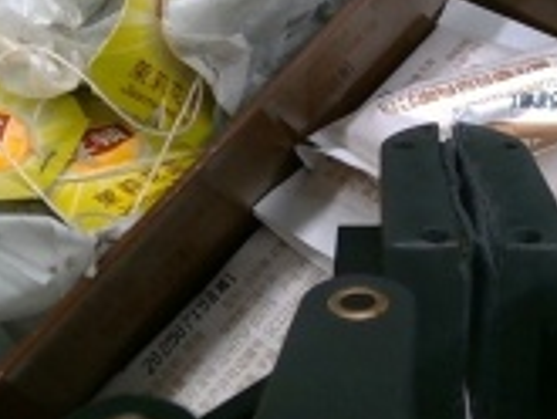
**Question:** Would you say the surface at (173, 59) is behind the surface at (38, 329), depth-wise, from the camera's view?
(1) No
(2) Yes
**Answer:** 2

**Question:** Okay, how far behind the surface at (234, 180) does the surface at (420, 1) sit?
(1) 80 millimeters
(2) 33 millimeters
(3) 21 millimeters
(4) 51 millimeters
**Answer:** 3

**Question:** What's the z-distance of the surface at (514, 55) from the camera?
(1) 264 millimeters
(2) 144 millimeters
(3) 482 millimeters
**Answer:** 2

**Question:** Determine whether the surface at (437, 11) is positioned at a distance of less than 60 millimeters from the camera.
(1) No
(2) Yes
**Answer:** 1

